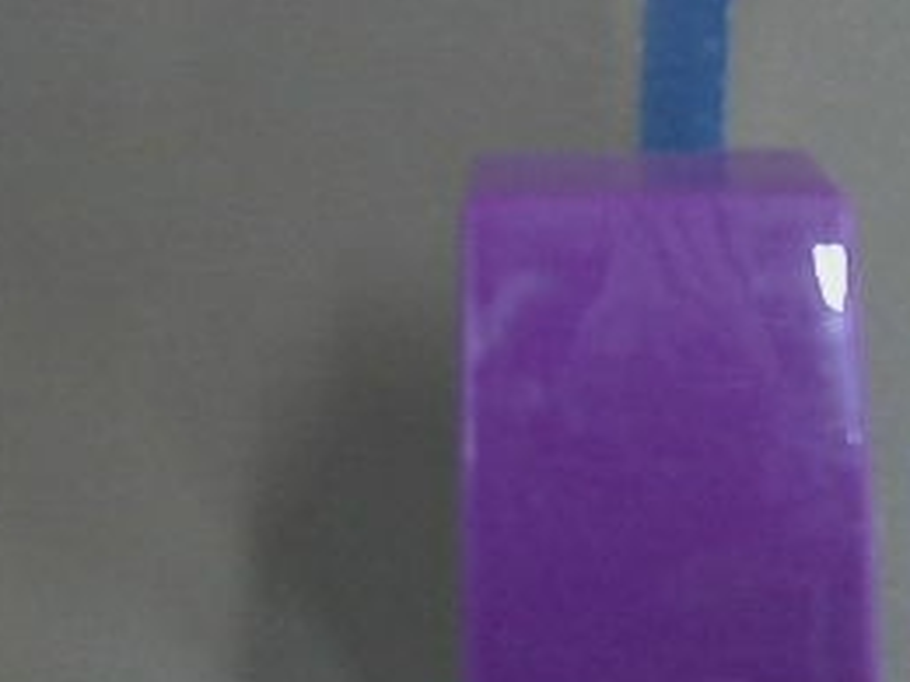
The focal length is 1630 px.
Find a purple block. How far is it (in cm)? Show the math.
Location: (670, 631)
Opposite edges: (467, 553), (870, 550)
Size in pixels = sqrt((870 - 467)^2 + (553 - 550)^2) = 403 px
Real size: about 3.1 cm
Distance = focal length * real size / size in pixels = 1630 * 3.1 / 403 = 12.5 cm
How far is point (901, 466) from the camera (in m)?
0.188
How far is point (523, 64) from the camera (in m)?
0.180
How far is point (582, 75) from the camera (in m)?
0.181
